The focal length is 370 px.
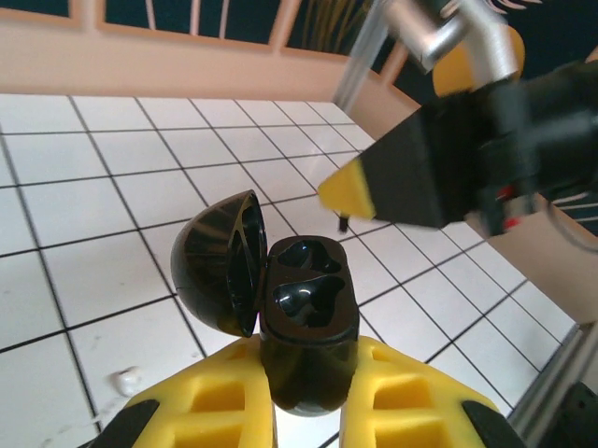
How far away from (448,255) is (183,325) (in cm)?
46.0

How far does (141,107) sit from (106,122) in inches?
3.06

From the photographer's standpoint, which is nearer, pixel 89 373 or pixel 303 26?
pixel 89 373

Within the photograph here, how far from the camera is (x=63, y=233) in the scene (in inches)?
15.46

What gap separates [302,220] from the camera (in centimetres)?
55.5

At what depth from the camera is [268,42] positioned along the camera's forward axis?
28.75 inches

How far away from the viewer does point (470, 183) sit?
0.18 m

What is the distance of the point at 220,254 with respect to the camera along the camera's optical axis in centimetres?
6.8

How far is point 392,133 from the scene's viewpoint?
0.586ft

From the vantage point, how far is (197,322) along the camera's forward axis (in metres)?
0.38

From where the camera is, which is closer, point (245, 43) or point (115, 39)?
point (115, 39)

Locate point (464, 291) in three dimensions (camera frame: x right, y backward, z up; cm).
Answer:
(26.3, -57.7, -10.3)

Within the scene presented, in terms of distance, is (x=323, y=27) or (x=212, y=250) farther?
(x=323, y=27)

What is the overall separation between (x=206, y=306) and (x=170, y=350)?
31.3cm

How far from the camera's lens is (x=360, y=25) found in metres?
0.84

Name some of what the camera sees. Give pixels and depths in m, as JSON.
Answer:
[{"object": "black charging case", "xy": [308, 302], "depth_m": 0.083}]

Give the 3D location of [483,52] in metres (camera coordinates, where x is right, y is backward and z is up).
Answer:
(0.087, -0.170, 0.081)

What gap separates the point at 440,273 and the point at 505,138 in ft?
1.55
